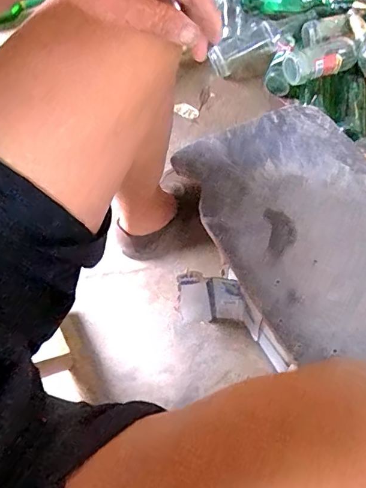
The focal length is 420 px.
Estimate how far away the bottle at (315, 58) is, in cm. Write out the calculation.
Opposite edges: (283, 72), (356, 48)
Physical span ≈ 17.2 cm
Span in the image = √((356 - 283)² + (72 - 48)²) = 77 px
Distance = focal length × physical span / span in the image = 420 × 17.2 / 77 = 93.8 cm
